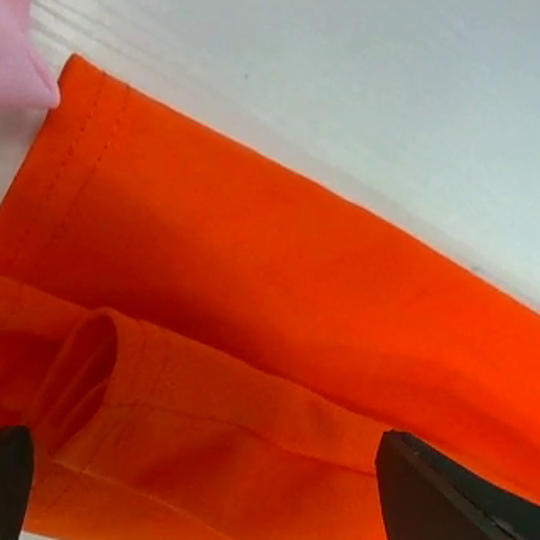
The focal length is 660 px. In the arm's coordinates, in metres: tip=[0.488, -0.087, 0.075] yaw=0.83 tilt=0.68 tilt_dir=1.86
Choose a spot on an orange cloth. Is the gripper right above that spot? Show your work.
Orange cloth: pixel (208, 476)
Where the gripper would land: (187, 428)
Offset right in the image ≈ 0.004 m
Offset up in the image ≈ -0.014 m
Image right, in the arm's axes = (cos(yaw), sin(yaw)) = (cos(0.83), sin(0.83)) = (0.675, 0.738)
Image up, in the arm's axes = (-sin(yaw), cos(yaw)) = (-0.738, 0.675)
Move = offset right × image right + offset up × image up = 0.004 × (0.675, 0.738) + (-0.014) × (-0.738, 0.675) = (0.013, -0.006) m
Target = tip + move = (0.488, -0.087) + (0.013, -0.006) = (0.501, -0.093) m
Length of the move = √(0.013² + (-0.006)²) = 0.014 m
Lined up (within 0.02 m)? 0.014 < 0.02, so yes
